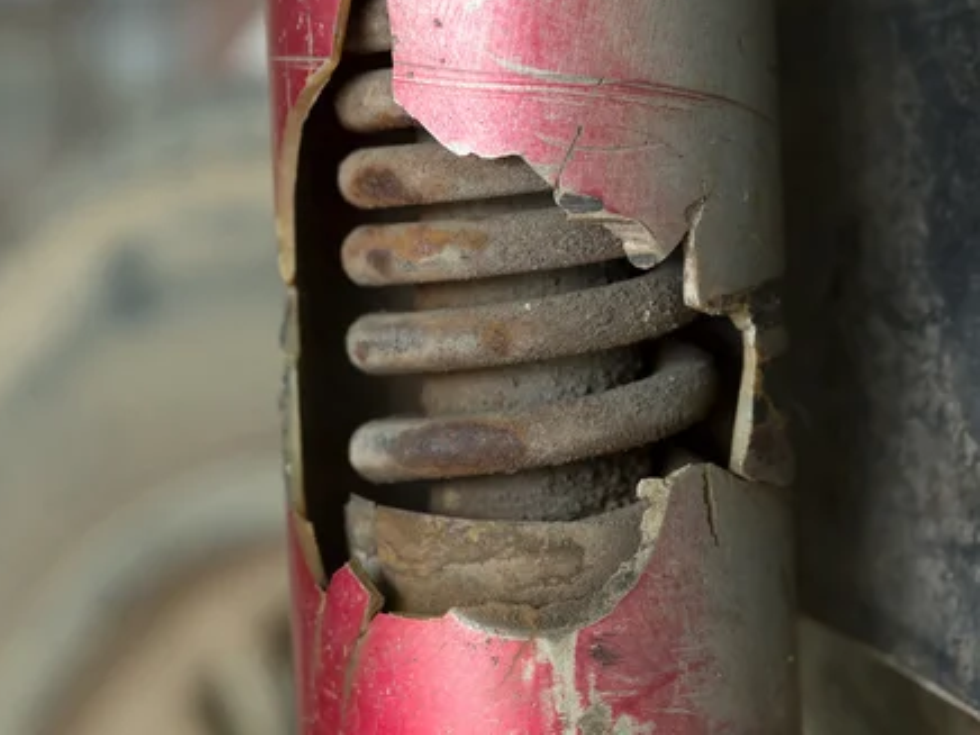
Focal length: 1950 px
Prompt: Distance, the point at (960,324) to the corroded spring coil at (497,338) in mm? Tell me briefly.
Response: Best guess: 66 millimeters.

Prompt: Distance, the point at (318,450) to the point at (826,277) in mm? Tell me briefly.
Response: Best guess: 70 millimeters.

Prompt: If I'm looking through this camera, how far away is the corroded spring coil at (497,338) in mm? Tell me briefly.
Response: 207 millimeters from the camera.

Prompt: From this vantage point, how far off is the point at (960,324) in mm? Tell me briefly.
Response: I'd estimate 236 millimeters.

